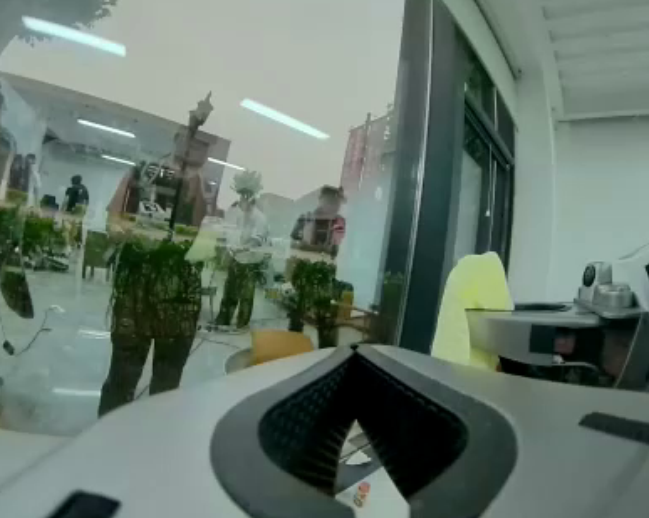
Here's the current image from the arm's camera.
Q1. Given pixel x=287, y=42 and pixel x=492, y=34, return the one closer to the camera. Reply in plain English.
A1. Pixel x=287, y=42.

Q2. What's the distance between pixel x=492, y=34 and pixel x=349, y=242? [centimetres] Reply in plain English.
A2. Somewhere around 150.5 centimeters.

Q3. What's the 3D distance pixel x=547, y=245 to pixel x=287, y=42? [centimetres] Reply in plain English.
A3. About 166.4 centimeters.

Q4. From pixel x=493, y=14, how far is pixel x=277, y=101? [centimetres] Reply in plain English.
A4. They're about 140.0 centimeters apart.

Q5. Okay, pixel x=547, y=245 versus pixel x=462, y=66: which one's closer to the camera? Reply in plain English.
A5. Pixel x=462, y=66, I think.

